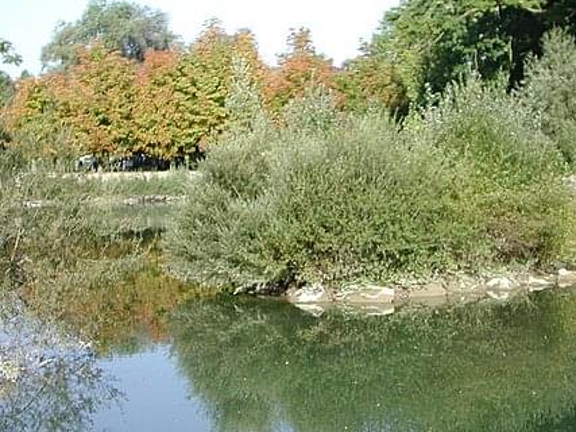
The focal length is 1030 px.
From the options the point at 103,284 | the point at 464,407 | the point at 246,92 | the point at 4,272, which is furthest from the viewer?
the point at 246,92

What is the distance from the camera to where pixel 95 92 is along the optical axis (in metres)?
47.9

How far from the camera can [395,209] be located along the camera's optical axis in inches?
732

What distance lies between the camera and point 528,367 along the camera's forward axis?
1368 centimetres

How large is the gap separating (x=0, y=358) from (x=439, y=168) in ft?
29.0

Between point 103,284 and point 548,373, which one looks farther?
point 103,284

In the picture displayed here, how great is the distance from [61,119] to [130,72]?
17.5 feet

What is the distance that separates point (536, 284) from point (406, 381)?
8.11m

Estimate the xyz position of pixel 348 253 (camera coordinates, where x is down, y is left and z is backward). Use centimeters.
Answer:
(68, -112, -1893)

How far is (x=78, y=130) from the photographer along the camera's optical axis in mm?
46378

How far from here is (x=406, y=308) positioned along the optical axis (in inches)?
728

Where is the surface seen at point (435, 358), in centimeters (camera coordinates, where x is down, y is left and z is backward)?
(201, -207, -1437)

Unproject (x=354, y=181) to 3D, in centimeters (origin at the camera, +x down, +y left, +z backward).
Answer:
(-62, -120, -1865)

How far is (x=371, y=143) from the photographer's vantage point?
1876cm

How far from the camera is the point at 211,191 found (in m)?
20.0

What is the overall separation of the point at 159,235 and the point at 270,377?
12875 mm

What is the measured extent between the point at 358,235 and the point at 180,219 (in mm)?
3891

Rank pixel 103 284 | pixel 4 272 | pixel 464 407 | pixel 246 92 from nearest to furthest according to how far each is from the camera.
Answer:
1. pixel 464 407
2. pixel 4 272
3. pixel 103 284
4. pixel 246 92

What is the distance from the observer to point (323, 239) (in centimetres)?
1869

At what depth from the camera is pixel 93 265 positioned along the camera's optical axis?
14974mm

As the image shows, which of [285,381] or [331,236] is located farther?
[331,236]

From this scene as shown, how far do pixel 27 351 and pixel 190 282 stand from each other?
7.63 meters
